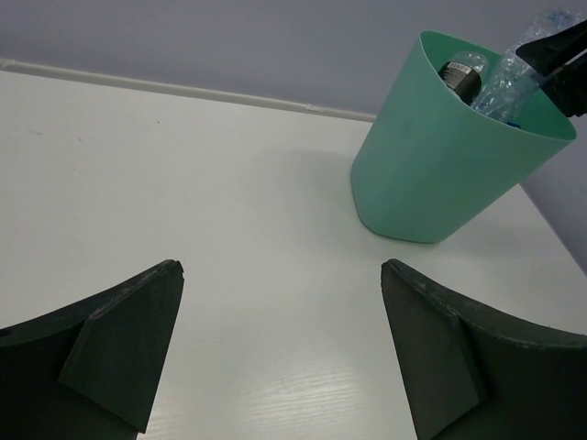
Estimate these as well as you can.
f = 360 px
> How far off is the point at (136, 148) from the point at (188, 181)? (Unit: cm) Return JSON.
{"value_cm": 9.6}
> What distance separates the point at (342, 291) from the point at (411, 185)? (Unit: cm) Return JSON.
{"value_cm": 17.6}
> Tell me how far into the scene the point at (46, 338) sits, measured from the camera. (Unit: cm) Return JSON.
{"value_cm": 7.0}
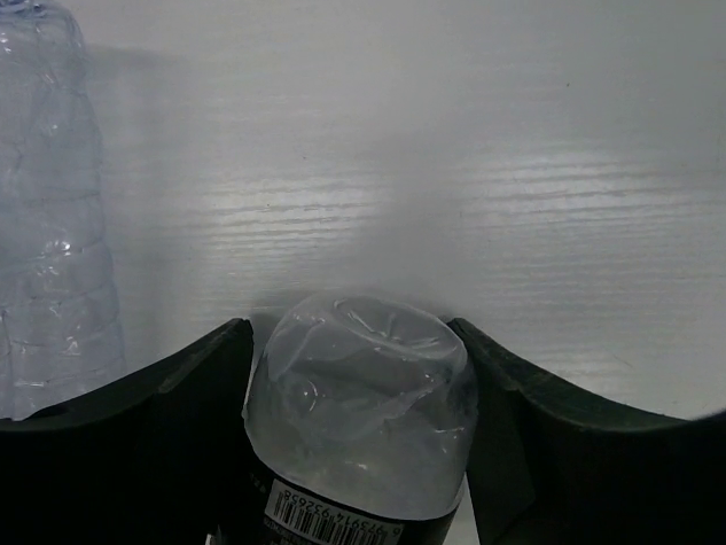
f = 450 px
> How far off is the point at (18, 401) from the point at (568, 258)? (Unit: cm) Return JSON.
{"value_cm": 17.9}
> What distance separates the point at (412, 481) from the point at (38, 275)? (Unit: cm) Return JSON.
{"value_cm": 13.2}
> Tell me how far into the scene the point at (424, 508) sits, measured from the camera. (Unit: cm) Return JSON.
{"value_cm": 9.7}
